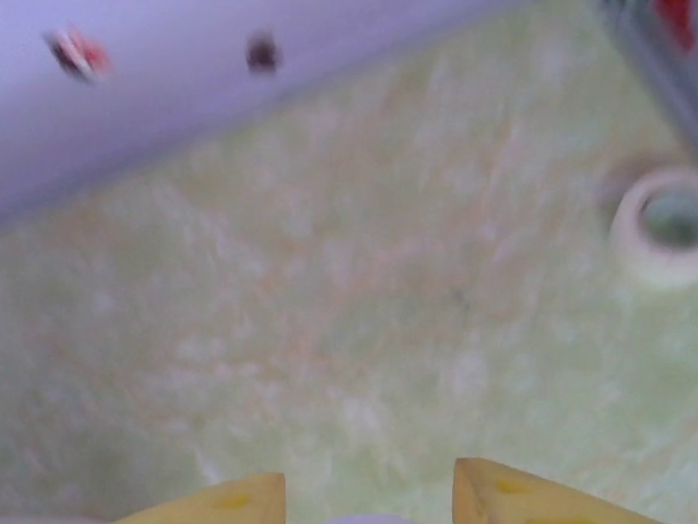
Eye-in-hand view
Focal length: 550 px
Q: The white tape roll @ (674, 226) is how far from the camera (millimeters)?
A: approx. 339mm
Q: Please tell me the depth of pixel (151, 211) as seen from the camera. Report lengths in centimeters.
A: approx. 48.4cm
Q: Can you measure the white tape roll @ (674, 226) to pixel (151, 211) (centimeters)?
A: approx. 40.3cm
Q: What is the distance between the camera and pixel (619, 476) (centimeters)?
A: approx. 32.1cm
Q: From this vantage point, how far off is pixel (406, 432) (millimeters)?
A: approx. 363mm
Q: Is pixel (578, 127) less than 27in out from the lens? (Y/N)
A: Y
